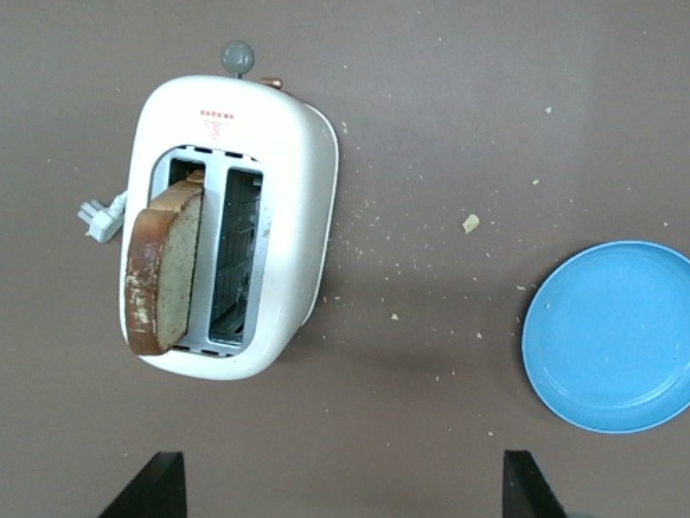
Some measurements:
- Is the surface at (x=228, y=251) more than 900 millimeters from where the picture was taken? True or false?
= False
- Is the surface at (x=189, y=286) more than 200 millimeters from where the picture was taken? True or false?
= True
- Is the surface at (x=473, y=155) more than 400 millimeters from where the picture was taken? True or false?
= True
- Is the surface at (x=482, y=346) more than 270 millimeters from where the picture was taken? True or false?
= True
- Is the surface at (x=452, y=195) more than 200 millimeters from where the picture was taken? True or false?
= True
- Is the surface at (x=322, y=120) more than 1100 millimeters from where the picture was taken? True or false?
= False
